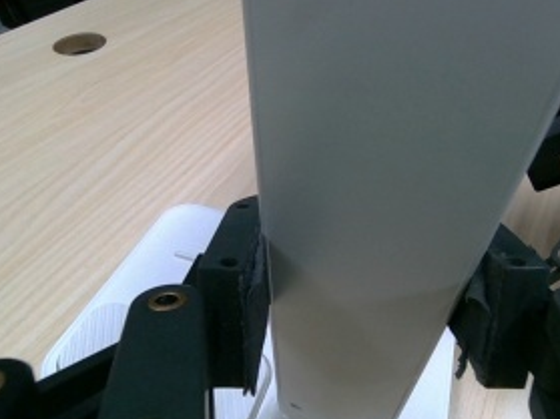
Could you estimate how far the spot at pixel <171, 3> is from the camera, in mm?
It's about 509 mm away.

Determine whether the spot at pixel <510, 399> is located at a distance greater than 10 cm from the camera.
yes

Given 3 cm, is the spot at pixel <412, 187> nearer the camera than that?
no

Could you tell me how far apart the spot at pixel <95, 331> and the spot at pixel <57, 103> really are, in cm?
Straight line: 23 cm.

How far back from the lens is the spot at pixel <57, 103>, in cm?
Around 37 cm.

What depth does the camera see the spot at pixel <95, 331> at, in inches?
I'd say 8 in.

